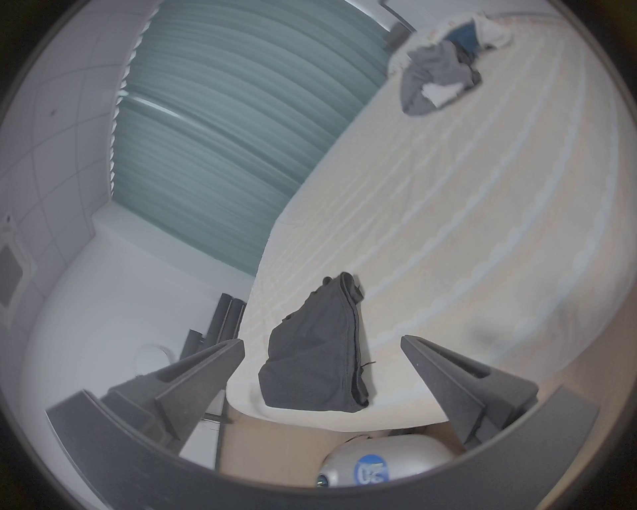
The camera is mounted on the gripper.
As for pixel [394, 184] and pixel [252, 314], the farther away is pixel [252, 314].
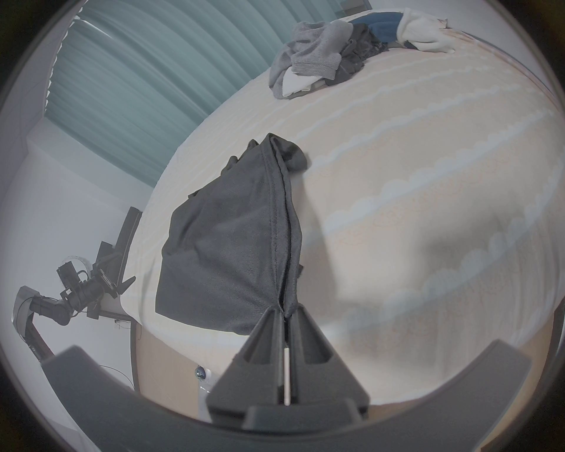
As for pixel [323, 300] and pixel [207, 125], the farther away is pixel [207, 125].
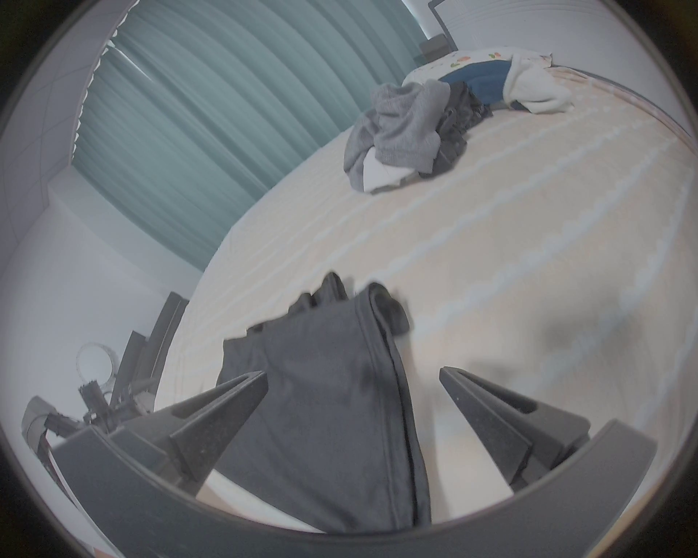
As for pixel [312, 112] and pixel [476, 380], the farther away is pixel [312, 112].
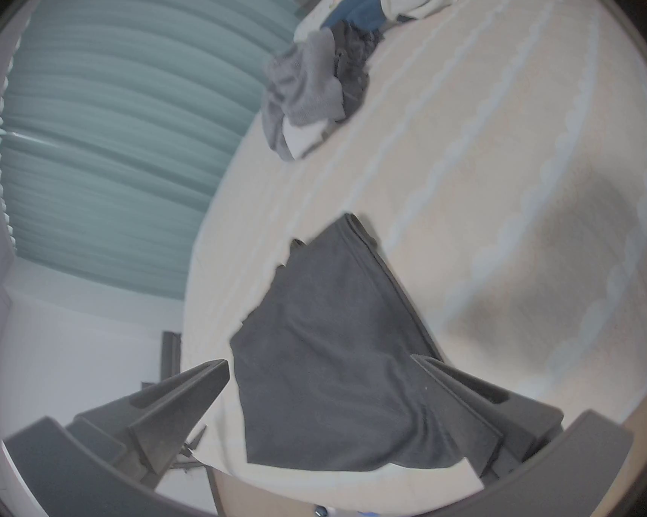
As for pixel [457, 390] and pixel [474, 184], the farther away is pixel [474, 184].
